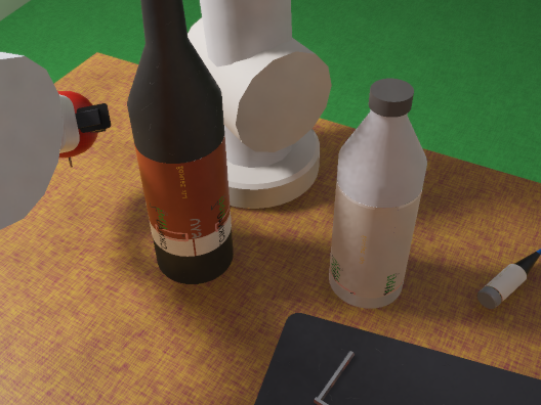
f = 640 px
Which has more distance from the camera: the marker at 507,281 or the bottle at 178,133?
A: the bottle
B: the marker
B
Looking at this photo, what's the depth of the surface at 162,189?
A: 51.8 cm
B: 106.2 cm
A
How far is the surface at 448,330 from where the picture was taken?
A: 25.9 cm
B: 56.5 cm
B
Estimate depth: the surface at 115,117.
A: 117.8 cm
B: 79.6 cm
B
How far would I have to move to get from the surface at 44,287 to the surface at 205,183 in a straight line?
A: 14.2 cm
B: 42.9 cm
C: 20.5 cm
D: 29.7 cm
C
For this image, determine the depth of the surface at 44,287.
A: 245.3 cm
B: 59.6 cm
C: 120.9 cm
B
